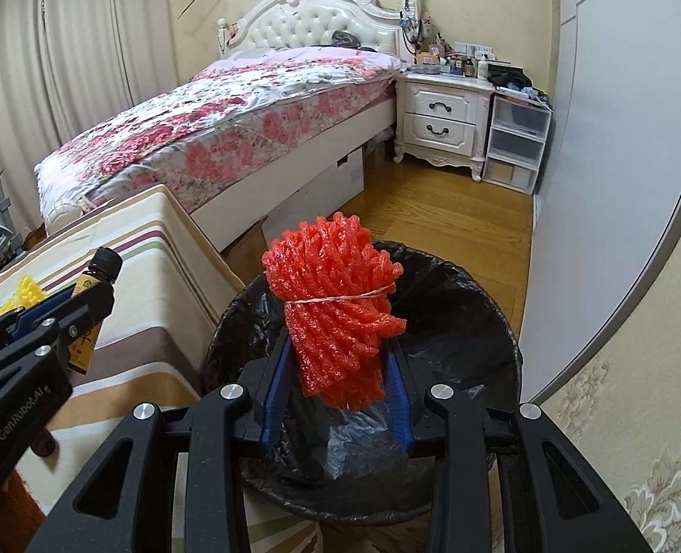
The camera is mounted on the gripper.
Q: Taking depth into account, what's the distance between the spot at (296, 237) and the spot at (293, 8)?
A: ~2.48 m
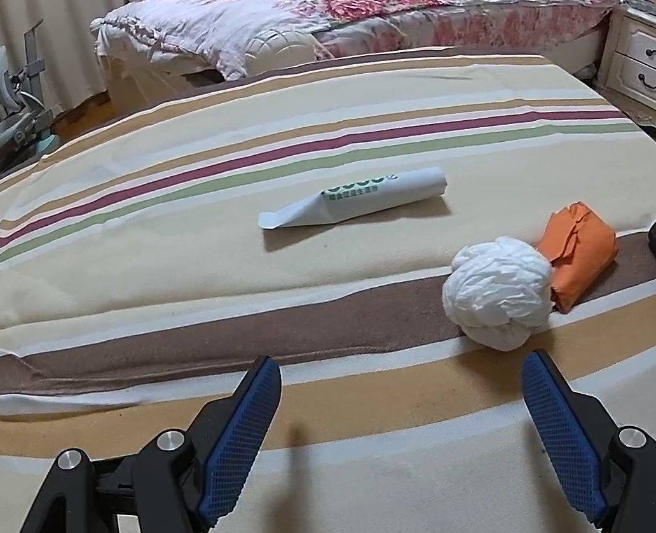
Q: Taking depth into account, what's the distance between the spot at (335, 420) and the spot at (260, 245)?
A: ~0.09 m
